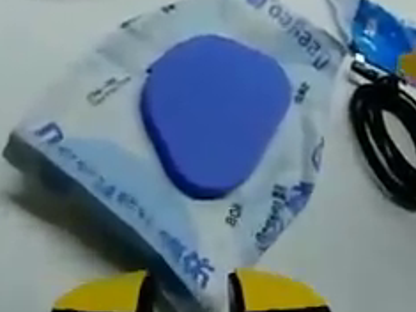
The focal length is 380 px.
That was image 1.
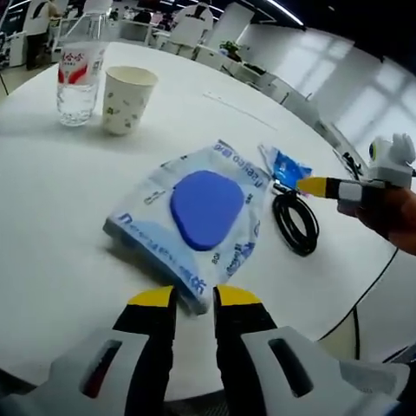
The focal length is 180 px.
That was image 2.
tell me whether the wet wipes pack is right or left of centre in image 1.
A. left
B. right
A. left
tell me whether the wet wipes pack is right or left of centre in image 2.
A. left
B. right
A. left
